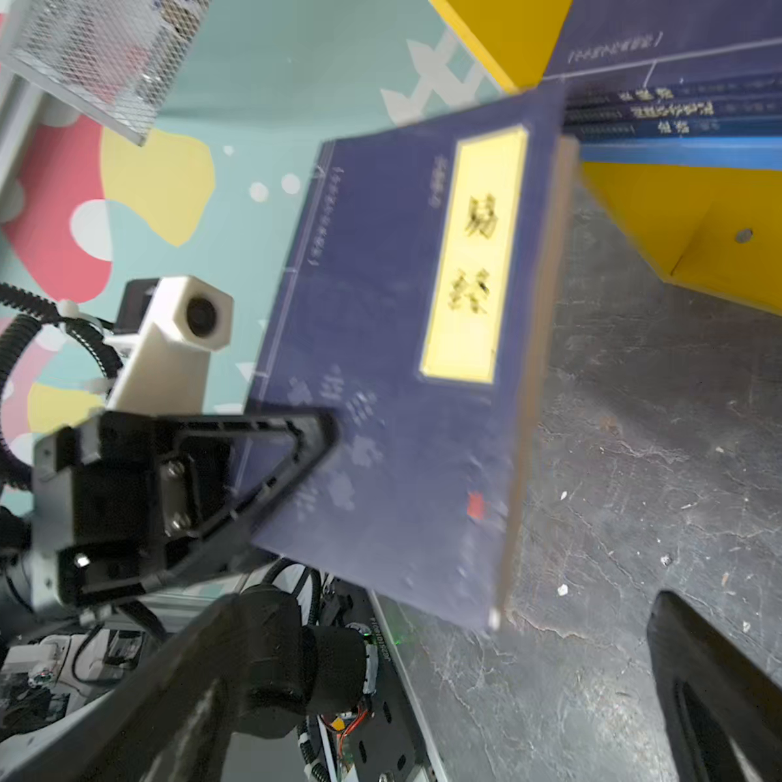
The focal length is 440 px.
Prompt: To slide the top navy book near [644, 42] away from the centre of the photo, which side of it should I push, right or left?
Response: Left.

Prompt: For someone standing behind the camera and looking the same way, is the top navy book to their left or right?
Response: Right.

